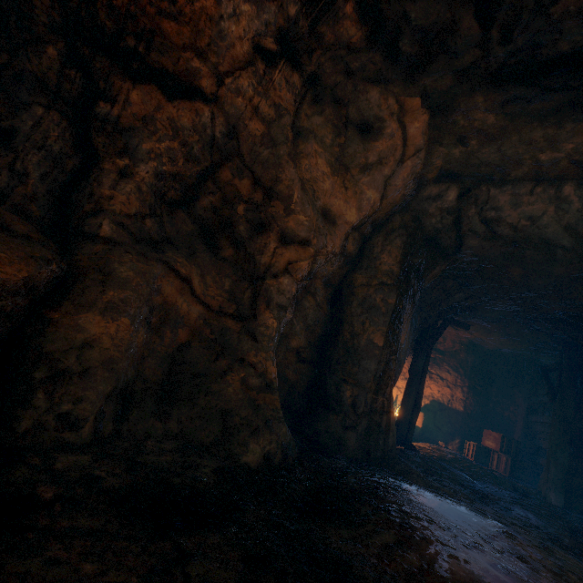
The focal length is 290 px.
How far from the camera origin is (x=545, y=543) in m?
3.39

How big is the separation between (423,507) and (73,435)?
3153mm

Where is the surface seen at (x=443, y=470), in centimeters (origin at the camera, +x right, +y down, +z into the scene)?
(327, 386, 629)

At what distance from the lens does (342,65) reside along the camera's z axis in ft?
12.0

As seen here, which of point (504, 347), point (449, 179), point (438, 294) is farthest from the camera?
point (504, 347)

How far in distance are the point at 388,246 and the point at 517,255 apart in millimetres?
2595

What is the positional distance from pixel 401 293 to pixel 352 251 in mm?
1239

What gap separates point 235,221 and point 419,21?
2938 mm

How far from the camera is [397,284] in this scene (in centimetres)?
551

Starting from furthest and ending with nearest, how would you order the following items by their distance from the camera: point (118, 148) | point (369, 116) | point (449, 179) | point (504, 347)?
1. point (504, 347)
2. point (449, 179)
3. point (369, 116)
4. point (118, 148)

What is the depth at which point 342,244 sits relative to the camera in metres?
5.09

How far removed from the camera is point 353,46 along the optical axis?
3400 mm

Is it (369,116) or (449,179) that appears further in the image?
(449,179)

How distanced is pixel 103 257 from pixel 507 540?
4821 millimetres

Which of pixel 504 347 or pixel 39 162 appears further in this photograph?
pixel 504 347

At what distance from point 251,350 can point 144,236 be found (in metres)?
1.72

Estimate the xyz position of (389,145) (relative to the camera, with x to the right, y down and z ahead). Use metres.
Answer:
(1.45, -2.16, 4.30)

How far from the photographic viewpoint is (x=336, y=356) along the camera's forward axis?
516 centimetres

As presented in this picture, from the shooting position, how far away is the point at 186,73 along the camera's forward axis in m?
2.81

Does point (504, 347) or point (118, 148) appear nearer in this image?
point (118, 148)

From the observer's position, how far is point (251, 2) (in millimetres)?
2707

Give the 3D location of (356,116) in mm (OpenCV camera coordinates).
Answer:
(900, -2423, 4027)

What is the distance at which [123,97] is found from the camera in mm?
2900
